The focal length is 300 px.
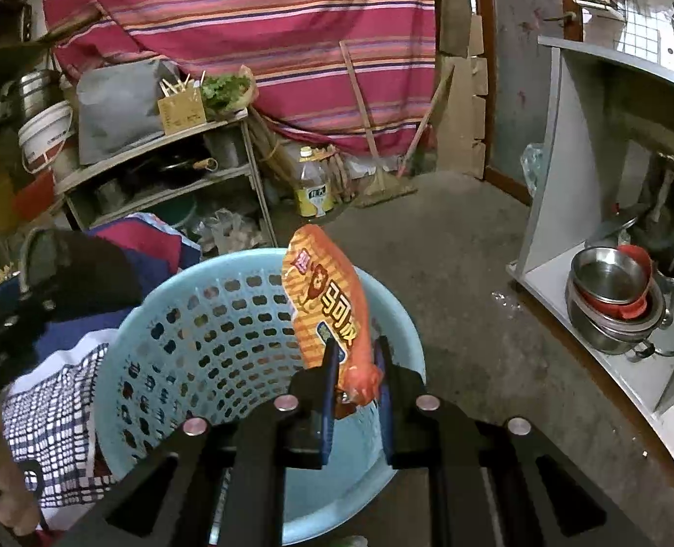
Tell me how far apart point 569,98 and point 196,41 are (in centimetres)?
134.6

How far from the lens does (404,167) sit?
4.936 feet

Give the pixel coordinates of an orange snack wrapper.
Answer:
(326,308)

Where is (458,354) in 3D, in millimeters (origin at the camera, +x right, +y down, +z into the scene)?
(329, 221, 752)

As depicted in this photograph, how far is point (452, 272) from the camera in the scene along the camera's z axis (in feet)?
3.284

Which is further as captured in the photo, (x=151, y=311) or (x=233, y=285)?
(x=233, y=285)

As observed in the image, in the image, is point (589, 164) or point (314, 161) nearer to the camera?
point (589, 164)

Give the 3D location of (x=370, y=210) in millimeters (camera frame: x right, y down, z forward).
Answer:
(154, -292, 1371)

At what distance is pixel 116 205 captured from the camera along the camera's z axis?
93.3cm

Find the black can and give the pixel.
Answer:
(84, 264)

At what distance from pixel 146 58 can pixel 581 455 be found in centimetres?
196.1

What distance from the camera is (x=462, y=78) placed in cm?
128.6

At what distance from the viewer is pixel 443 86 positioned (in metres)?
1.341

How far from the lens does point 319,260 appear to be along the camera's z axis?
16.1 centimetres

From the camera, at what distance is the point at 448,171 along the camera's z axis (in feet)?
5.378

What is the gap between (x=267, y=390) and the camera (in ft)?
1.224

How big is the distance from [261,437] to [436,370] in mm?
753

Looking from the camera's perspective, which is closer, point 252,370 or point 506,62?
point 252,370

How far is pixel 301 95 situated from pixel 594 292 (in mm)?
1365
